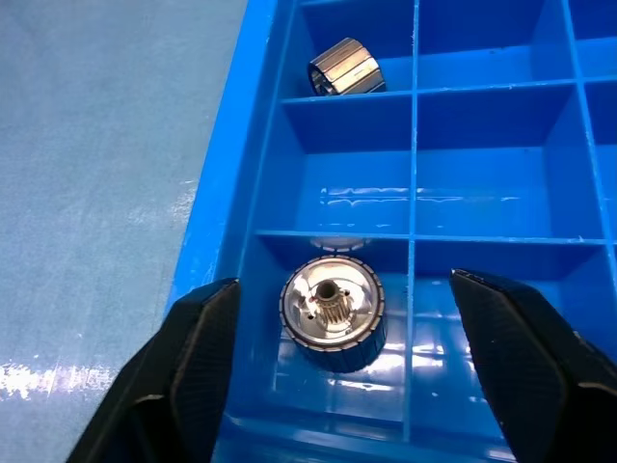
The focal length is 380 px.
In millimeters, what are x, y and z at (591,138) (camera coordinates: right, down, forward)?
(95, -32, 126)

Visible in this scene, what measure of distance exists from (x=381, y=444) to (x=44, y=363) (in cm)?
17.1

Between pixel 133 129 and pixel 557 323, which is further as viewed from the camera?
pixel 133 129

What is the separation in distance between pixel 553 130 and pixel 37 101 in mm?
325

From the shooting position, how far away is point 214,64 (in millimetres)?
245

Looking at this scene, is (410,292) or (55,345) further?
(55,345)

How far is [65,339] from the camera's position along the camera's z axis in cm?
18.6

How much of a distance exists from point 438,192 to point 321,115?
2.47 inches

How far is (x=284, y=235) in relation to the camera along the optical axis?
0.448ft

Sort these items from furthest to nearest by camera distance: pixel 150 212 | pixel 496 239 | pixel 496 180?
pixel 150 212 → pixel 496 180 → pixel 496 239

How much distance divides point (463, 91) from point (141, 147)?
181 mm

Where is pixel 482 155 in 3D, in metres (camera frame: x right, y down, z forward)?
(0.080, -0.036, 0.174)

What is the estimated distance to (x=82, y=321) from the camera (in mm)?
189

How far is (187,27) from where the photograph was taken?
268 millimetres

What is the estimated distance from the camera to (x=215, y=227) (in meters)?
0.12

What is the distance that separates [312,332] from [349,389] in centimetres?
3.7

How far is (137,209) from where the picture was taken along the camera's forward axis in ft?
0.69

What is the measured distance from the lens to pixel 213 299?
8.3 centimetres

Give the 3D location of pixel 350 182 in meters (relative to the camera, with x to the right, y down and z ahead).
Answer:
(0.020, -0.025, 0.184)

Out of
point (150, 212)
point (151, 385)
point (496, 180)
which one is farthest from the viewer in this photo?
point (150, 212)

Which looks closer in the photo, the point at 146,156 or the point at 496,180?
the point at 496,180

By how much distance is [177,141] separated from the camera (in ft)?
0.74

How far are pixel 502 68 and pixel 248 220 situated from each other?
5.93 inches
